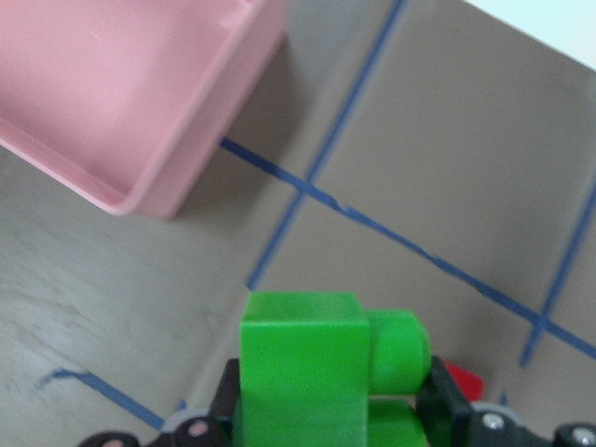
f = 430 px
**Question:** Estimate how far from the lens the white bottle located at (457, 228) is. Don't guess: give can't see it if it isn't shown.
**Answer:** can't see it

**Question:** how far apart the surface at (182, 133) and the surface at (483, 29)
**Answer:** I get 313 mm.

